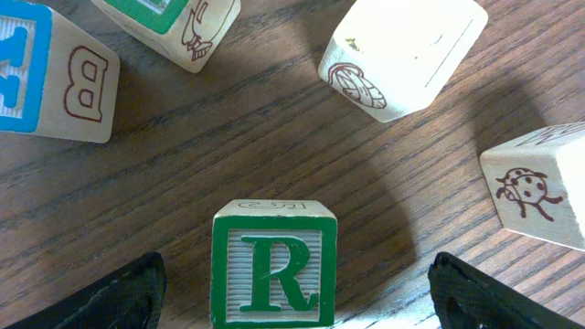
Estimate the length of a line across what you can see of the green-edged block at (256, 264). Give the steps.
True span ≈ 2.9 cm
Endpoints: (212, 264), (335, 264)
Span in pixels = 335 - 212 = 123 px
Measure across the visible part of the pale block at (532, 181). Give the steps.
True span ≈ 3.4 cm
Endpoints: (532, 132), (532, 236)
Span in pixels = 236 - 132 = 104 px
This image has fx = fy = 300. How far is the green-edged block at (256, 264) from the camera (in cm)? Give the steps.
Distance from the camera = focal length · true span / span in pixels = 300 · 2.9 / 123 = 7.1 cm
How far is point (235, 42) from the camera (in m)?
0.100
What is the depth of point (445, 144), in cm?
10.4
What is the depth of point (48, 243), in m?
0.096
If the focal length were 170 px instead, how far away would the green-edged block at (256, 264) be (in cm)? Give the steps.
Distance from the camera = focal length · true span / span in pixels = 170 · 2.9 / 123 = 4.0 cm
